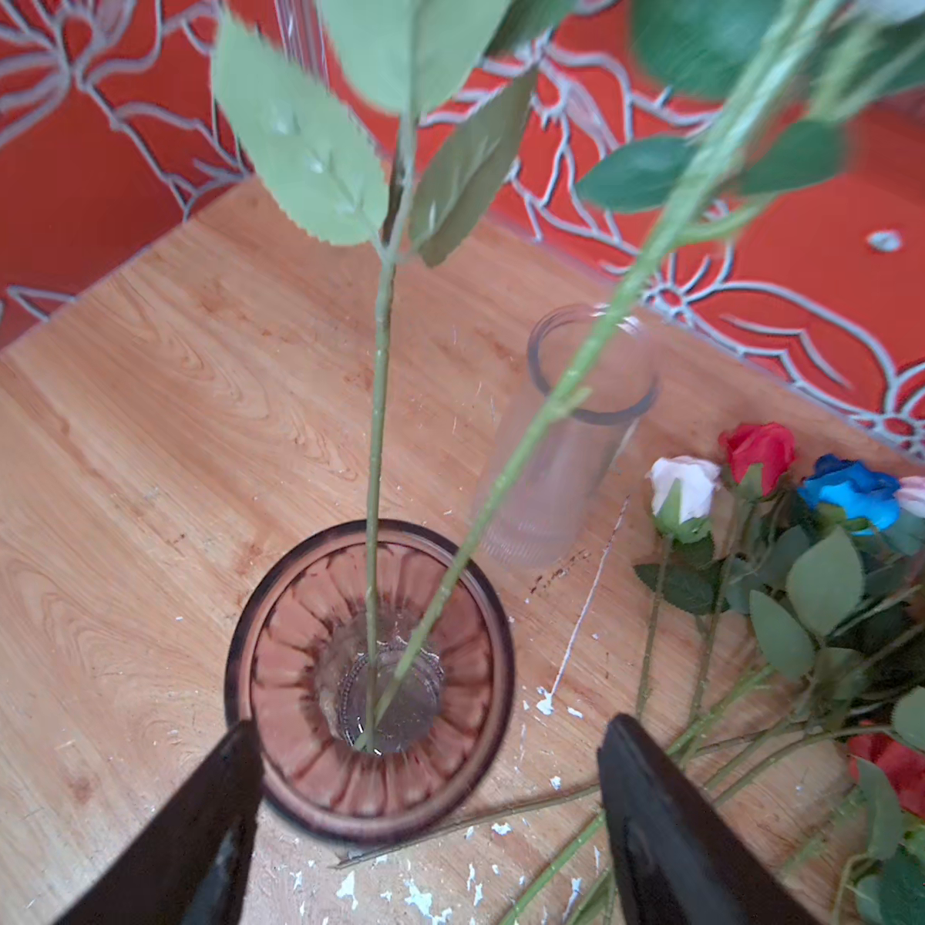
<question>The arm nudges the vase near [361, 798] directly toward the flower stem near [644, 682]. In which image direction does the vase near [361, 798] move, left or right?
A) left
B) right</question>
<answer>B</answer>
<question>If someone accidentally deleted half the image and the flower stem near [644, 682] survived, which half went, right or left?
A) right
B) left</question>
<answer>B</answer>
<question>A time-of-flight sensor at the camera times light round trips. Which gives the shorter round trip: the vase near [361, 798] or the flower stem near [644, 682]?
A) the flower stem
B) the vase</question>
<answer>B</answer>
